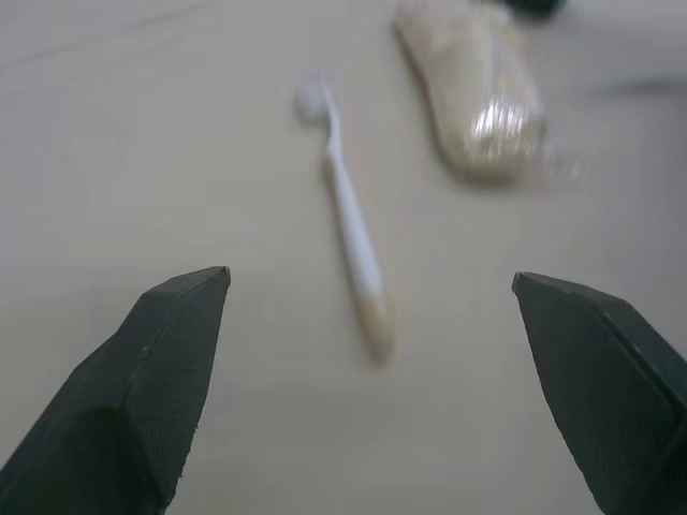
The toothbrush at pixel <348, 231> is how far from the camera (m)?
0.178 m
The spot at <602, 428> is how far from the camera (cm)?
6.8 cm
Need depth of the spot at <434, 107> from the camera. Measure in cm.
21.5 cm
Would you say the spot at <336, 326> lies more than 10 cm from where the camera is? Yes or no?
yes
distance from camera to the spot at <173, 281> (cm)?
8.3 cm
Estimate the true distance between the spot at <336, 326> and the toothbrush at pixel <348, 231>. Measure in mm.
42 mm
